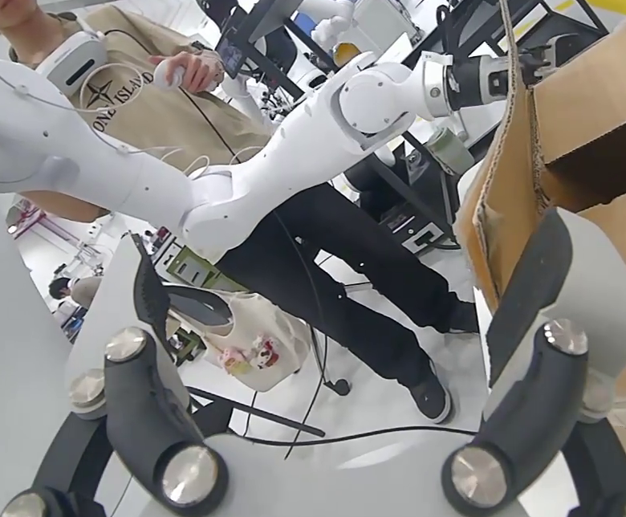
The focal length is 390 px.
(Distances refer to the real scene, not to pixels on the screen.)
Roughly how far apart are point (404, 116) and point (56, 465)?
1.489ft

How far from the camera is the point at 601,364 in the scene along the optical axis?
75 millimetres

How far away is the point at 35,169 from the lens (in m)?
0.49

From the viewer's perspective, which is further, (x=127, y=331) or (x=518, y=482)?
(x=127, y=331)

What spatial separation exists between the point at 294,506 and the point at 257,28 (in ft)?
2.54

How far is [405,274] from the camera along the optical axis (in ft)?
3.53

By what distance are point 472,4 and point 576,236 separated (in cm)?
92.7

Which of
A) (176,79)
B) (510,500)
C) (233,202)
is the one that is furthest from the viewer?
(176,79)

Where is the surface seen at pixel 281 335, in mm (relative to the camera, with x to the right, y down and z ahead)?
(-100, 260, 1386)

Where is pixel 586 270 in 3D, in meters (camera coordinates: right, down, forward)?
(0.056, 0.004, 0.075)

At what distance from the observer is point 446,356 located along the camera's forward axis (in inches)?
46.93

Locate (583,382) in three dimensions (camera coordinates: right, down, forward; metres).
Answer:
(0.048, 0.023, 0.068)

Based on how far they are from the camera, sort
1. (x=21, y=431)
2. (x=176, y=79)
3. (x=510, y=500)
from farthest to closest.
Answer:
(x=176, y=79)
(x=21, y=431)
(x=510, y=500)

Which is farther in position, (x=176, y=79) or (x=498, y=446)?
(x=176, y=79)

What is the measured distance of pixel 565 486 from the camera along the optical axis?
0.30 metres

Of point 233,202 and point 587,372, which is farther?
point 233,202

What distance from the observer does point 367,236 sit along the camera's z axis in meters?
1.01

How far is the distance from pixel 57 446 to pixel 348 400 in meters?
1.40

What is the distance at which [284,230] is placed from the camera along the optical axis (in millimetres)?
902

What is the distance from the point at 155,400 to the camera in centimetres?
7.7

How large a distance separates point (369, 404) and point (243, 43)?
1.11 m

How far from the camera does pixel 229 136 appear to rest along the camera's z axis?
875 millimetres

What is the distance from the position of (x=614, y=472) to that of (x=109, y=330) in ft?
0.35
